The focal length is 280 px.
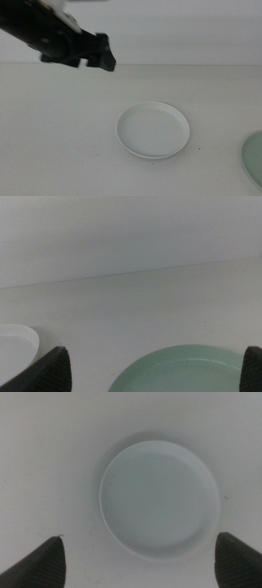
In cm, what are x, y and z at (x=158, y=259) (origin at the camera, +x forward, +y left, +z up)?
(62.9, -6.2, 7.7)

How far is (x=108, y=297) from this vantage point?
22.09 inches

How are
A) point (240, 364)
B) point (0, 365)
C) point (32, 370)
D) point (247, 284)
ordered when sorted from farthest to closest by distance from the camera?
point (247, 284) > point (0, 365) > point (240, 364) > point (32, 370)

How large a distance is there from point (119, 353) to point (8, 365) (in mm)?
161

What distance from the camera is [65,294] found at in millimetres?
603

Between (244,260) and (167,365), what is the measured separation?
368mm

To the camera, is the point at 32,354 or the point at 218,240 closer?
the point at 32,354

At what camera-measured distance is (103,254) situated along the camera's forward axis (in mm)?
628

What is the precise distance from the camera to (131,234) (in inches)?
23.75

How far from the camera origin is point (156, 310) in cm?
48.5

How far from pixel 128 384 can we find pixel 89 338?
12.9 centimetres

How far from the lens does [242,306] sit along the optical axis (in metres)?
0.455

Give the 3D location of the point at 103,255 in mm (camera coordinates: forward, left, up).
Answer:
(629, 62, 86)

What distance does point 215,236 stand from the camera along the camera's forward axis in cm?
59.9

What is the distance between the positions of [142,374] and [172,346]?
0.054 metres

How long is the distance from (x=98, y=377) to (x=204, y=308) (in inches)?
8.39

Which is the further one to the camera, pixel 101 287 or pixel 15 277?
pixel 15 277

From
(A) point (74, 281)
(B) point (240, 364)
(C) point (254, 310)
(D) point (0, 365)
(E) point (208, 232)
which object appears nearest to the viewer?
(B) point (240, 364)

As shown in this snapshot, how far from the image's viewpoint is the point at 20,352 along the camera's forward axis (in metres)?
0.433

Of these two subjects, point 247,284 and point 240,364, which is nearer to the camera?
point 240,364

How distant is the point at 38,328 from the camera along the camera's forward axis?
1.613 ft

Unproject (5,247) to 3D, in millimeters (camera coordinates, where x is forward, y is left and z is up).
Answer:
(629, 275, 103)

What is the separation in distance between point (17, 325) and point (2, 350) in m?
0.048
